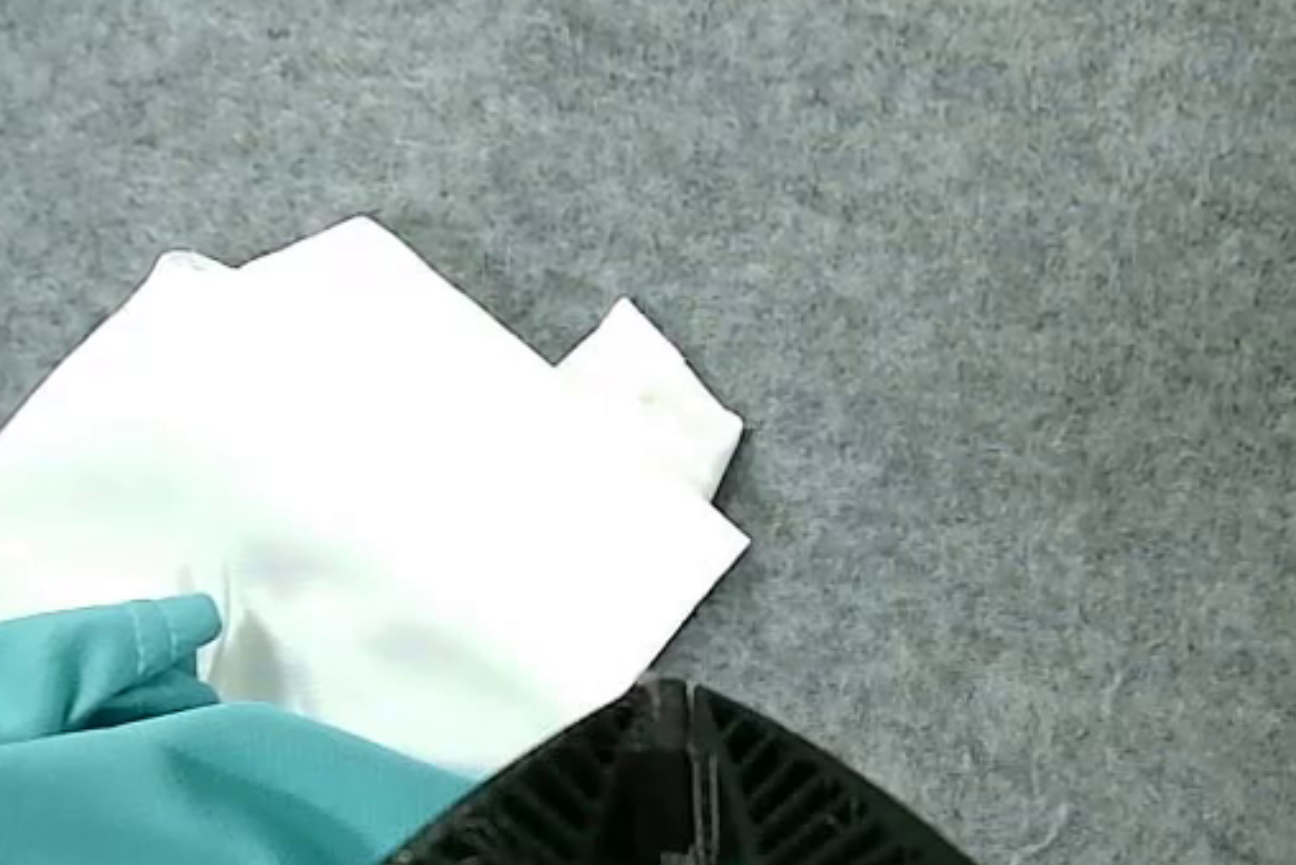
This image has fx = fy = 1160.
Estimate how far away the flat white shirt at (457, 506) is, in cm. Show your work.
True span: about 14.2 cm
Opposite edges: (34, 391), (721, 578)
Apparent span = sqrt((721 - 34)^2 + (578 - 391)^2) = 712 px
Depth = focal length * true span / apparent span = 1160 * 14.2 / 712 = 23.1 cm
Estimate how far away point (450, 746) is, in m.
0.232
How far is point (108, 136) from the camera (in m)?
0.247
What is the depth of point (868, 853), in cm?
10.1
